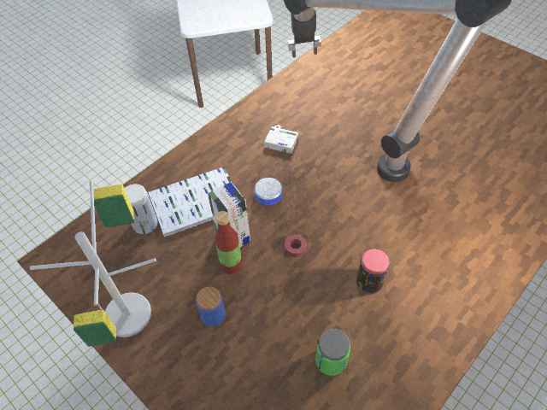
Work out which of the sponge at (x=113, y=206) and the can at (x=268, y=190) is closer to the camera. The sponge.
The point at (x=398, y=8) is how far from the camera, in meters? 1.16 m.
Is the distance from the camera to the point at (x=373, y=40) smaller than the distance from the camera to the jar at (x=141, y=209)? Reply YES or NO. NO.
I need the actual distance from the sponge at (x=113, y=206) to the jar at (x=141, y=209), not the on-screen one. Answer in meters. 0.20 m.
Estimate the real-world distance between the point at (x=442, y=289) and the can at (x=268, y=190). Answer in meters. 0.56 m.
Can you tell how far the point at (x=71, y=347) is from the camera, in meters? 1.93 m.
